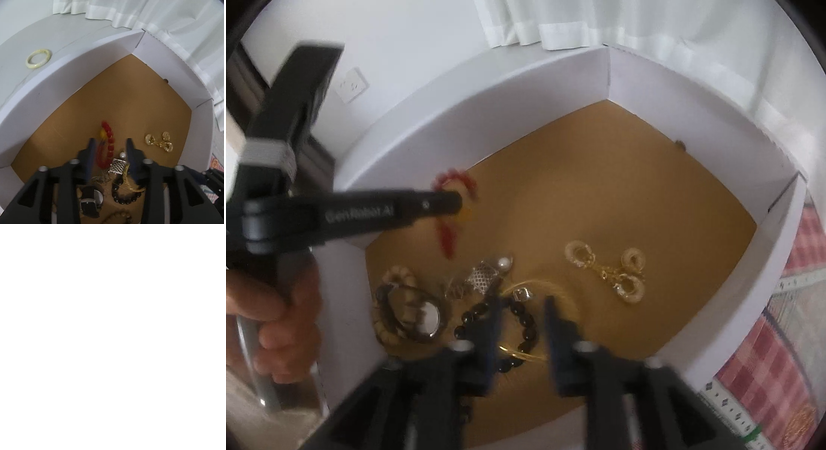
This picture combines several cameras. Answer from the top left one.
### For this image, is the brown floor at x=116, y=86 less than 5 inches away from the camera?
No

### For this image, is the yellow bead at x=103, y=134 less than 10 inches away from the camera?
Yes

### For this image, is pixel x=120, y=182 less than 10 inches away from the camera?
Yes

### For this image, is pixel x=132, y=79 less than 20 inches away from the camera?
Yes

### For this image, is pixel x=80, y=159 less than 5.7 inches away from the camera?
Yes

### For this image, is pixel x=112, y=152 less than 3.7 inches away from the camera?
No

### Determine the distance from pixel x=134, y=120 to the yellow bead at x=103, y=134. In inches, please.
2.9 inches

### How far is it from the brown floor at x=116, y=86 over to pixel x=112, y=152? In inches, please.
5.7 inches

